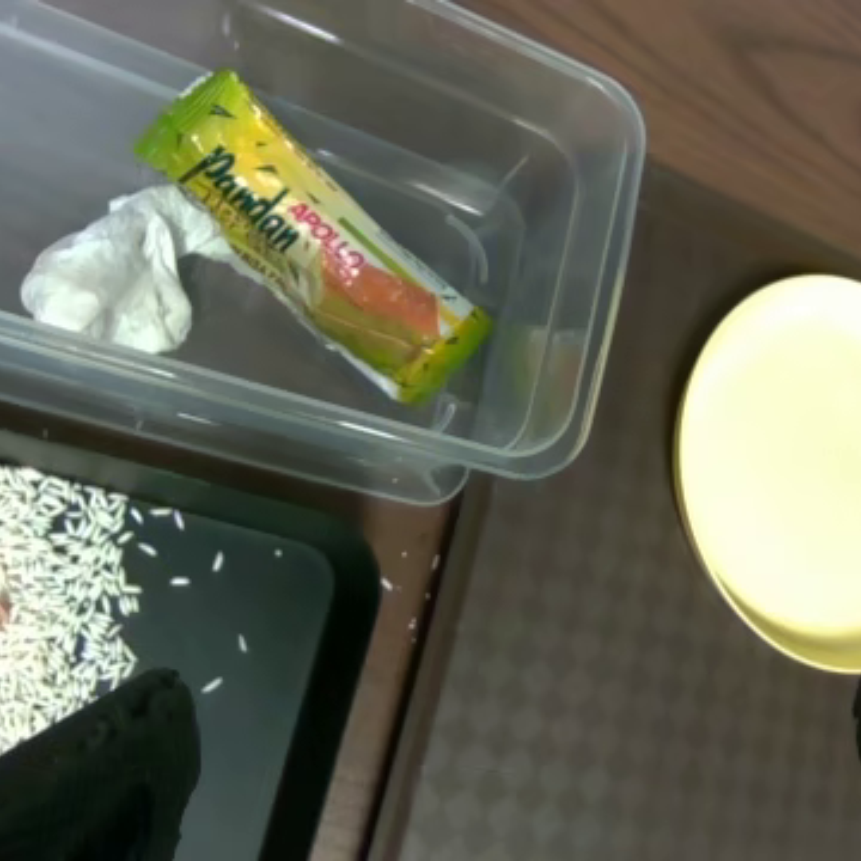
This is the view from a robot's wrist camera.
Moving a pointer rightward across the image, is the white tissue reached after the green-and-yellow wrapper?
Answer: No
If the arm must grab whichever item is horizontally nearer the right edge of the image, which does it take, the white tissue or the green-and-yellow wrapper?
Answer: The green-and-yellow wrapper
